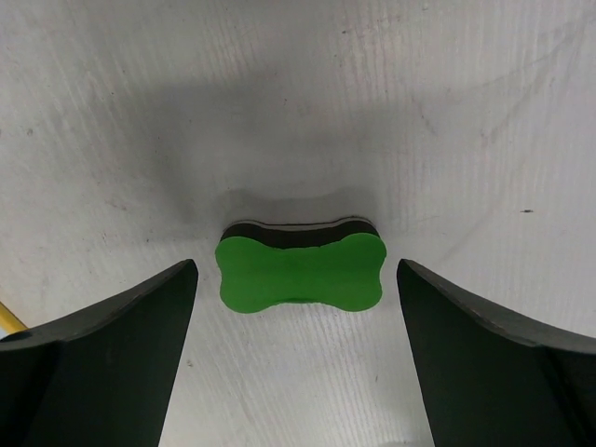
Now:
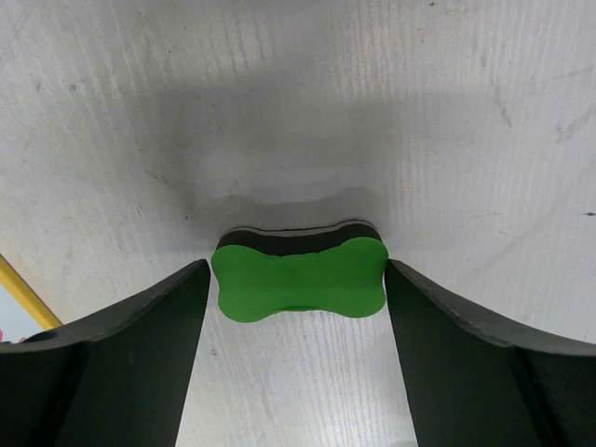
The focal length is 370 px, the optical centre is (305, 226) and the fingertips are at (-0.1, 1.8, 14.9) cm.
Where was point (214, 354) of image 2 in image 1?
[190, 365]
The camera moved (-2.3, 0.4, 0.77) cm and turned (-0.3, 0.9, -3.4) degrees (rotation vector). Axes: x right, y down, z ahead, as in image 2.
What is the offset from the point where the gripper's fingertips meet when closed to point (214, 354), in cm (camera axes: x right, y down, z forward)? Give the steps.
In image 1: (190, 365)
Lens distortion: small
Without the rotation = (190, 365) rotated by (0.3, -0.9, 3.4) degrees = (176, 356)
Parallax in x = 176 - 214 = -38 px
Pixels from centre = 176 - 305 = -129 px
Depth = (focal length * move right - pixels from centre * move ahead) / parallax = (370 * (-2.3) - (-129) * 0.77) / (-38) = (-851 - (-99.33)) / (-38) = -751.67 / (-38) = 19.8 cm
Right of the camera = (x - centre x) * depth / focal length = (214 - 305) * 19.8 / 370 = -4.9 cm
Down from the camera = (y - centre y) * depth / focal length = (354 - 226) * 19.8 / 370 = 6.8 cm
From the fingertips = (right, down, depth) - fingertips = (-4.9, 6.8, 19.8) - (-0.1, 1.8, 14.9) = (-4.8, 5.0, 4.9) cm
Between the fingers? no
